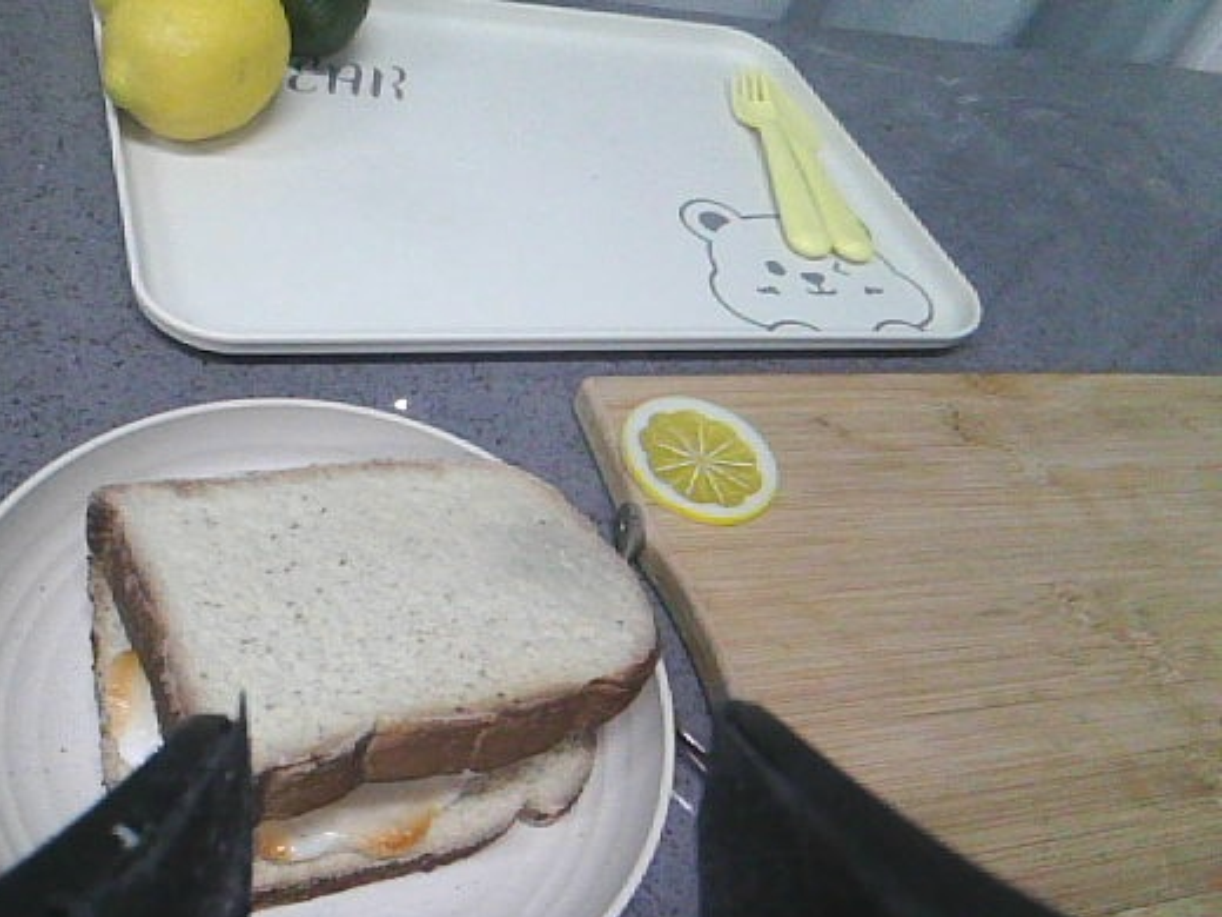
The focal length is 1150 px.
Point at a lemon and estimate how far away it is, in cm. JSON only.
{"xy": [196, 59], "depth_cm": 44.9}
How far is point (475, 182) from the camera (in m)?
0.523
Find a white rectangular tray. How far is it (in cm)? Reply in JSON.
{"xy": [494, 212], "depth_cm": 51.1}
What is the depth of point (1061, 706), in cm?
37.8
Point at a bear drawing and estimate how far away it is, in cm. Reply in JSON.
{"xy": [807, 271], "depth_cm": 53.8}
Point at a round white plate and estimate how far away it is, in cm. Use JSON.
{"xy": [1, 706], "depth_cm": 29.8}
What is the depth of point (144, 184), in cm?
46.3
